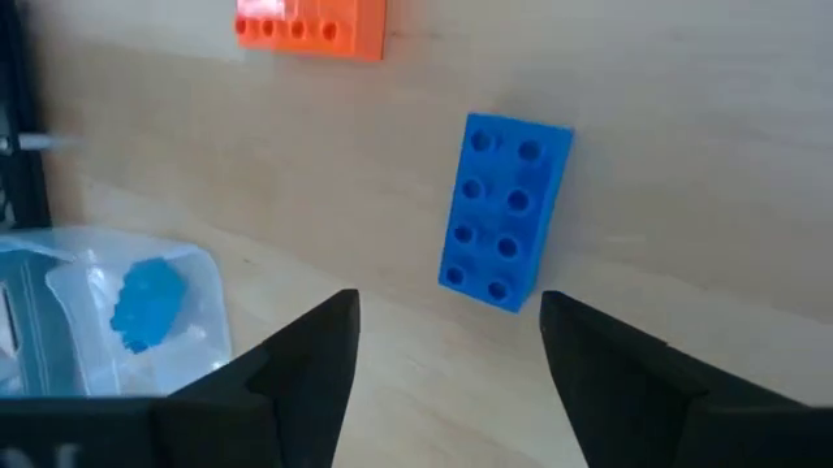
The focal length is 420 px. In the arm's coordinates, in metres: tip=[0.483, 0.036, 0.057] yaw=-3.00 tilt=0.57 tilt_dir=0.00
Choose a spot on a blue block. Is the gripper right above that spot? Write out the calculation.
Blue block: pixel (506, 211)
Where the gripper would land: (511, 256)
Offset right in the image ≈ -0.003 m
Offset up in the image ≈ 0.016 m
Image right, in the arm's axes = (cos(yaw), sin(yaw)) = (cos(-3.00), sin(-3.00)) = (-0.990, -0.141)
Image up, in the arm's axes = (-sin(yaw), cos(yaw)) = (0.141, -0.990)
Move = offset right · image right + offset up · image up = -0.003 · (-0.990, -0.141) + 0.016 · (0.141, -0.990) = (0.005, -0.015) m
Goal = tip + move = (0.483, 0.036) + (0.005, -0.015) = (0.488, 0.021) m
Length of the move = √(0.005² + (-0.015)²) = 0.016 m
Lined up (within 0.02 m)? 0.016 < 0.02, so yes
